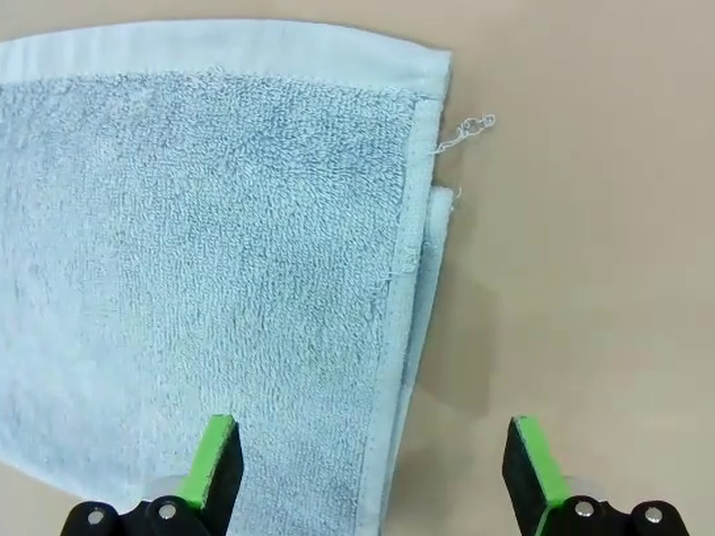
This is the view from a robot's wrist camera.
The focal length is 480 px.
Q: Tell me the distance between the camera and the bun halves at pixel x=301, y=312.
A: I can't find the bun halves in this picture.
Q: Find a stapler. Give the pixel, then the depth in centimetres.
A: This image doesn't seem to have a stapler in it.
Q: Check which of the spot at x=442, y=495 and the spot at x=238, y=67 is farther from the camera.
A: The spot at x=442, y=495
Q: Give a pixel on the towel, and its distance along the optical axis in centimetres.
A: x=183, y=252, 15.5 centimeters
